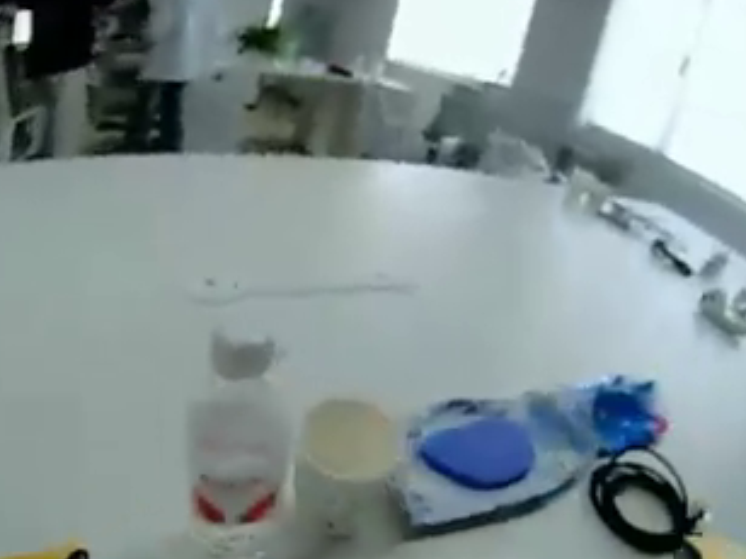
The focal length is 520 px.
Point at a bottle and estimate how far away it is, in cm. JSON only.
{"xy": [236, 427], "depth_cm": 22.7}
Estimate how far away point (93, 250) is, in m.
0.60
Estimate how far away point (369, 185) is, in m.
1.04
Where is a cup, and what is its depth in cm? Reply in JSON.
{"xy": [349, 441], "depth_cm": 31.2}
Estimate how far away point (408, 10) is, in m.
3.91
